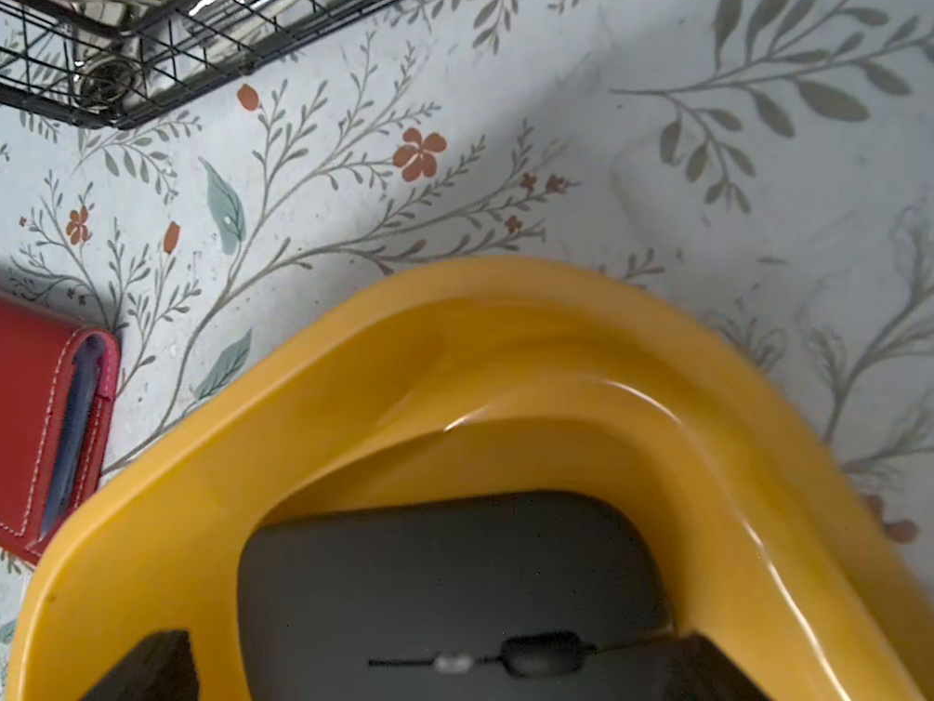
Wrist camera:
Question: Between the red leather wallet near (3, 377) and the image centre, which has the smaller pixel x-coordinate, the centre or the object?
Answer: the object

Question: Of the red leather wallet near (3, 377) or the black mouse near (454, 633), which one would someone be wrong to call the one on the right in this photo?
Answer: the red leather wallet

